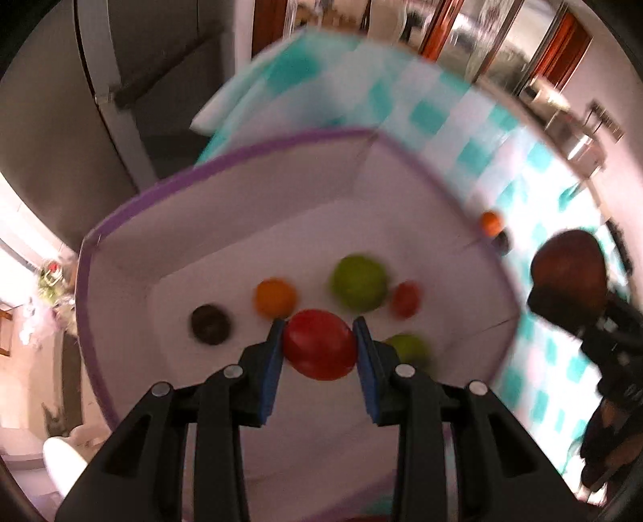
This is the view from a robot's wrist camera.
Suppose someone insists the small round red fruit at (x=320, y=347) is not farther from the camera than the large green fruit at (x=360, y=280). Are they right or wrong?
Right.
In a camera coordinate system whose z axis points into the scene, would the small round red fruit at (x=320, y=347) sit at a higher z than the large green fruit at (x=360, y=280)?
No.
